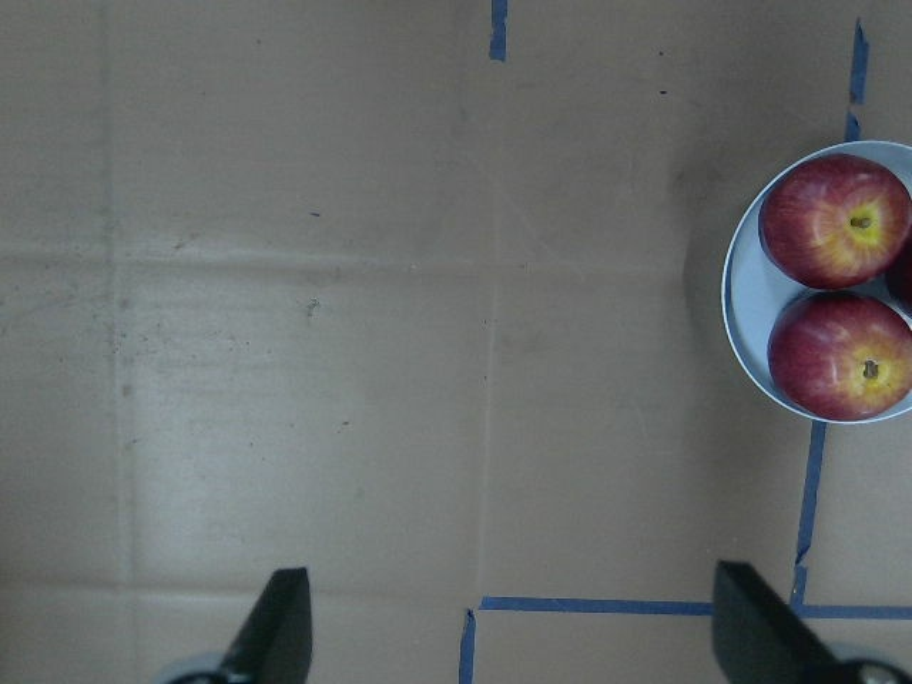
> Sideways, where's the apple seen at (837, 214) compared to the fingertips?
19.6 cm to the right.
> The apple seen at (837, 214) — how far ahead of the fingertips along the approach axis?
22.1 cm.
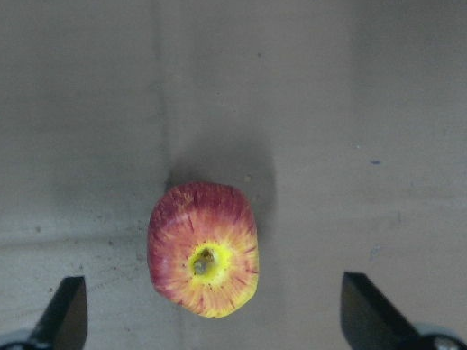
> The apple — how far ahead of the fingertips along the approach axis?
5.6 cm.
